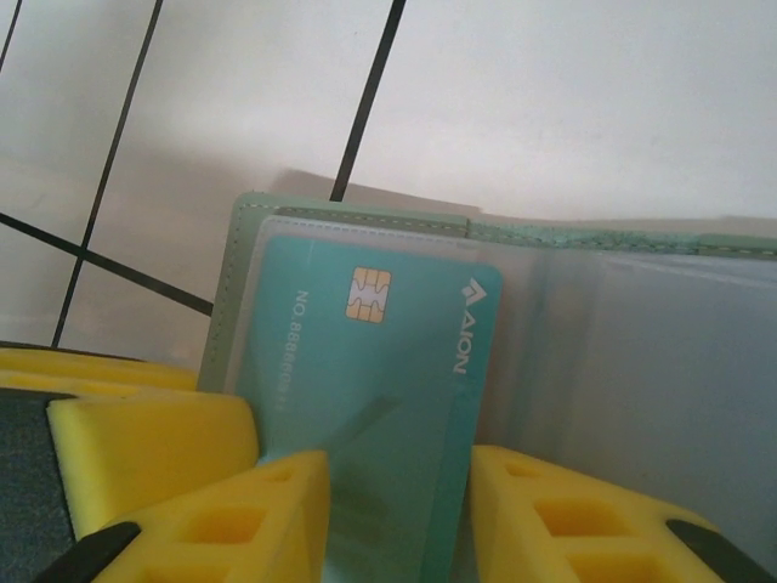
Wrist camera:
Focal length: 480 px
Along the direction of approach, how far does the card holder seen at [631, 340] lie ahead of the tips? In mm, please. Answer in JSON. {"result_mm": 9}
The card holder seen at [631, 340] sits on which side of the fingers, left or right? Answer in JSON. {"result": "right"}
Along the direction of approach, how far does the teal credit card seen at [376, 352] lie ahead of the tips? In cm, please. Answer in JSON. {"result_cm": 1.4}
